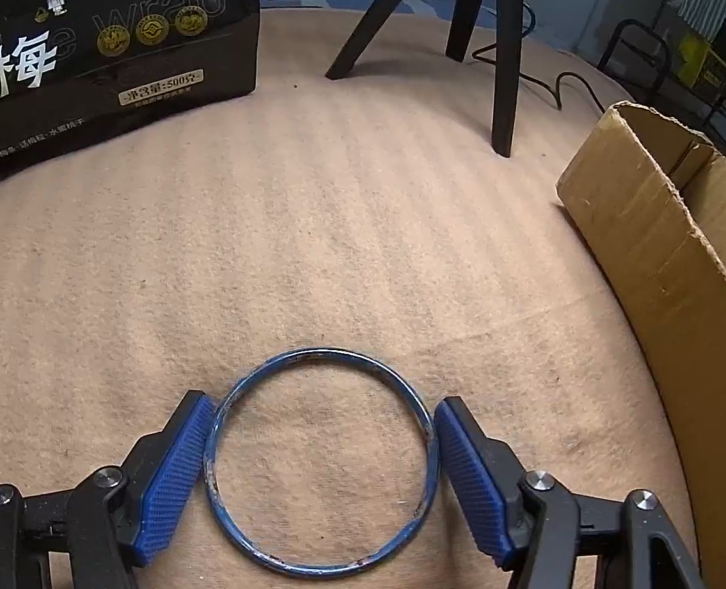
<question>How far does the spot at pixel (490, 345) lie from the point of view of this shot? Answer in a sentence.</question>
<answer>Measured from the camera, the spot at pixel (490, 345) is 139 mm away.</answer>
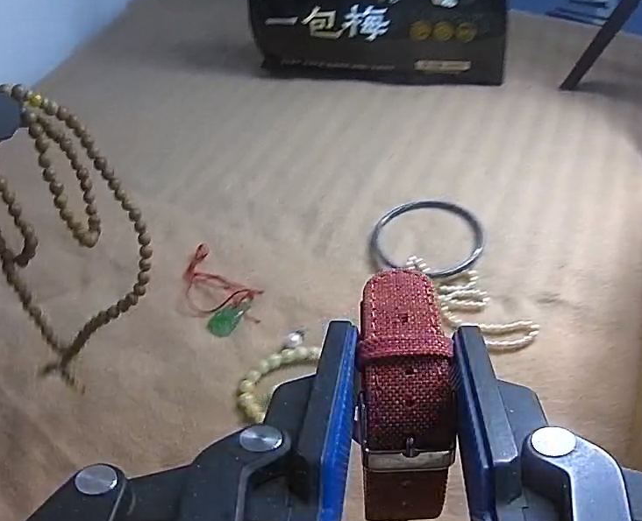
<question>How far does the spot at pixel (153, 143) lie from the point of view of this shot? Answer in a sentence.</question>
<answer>Measured from the camera, the spot at pixel (153, 143) is 458 mm away.</answer>
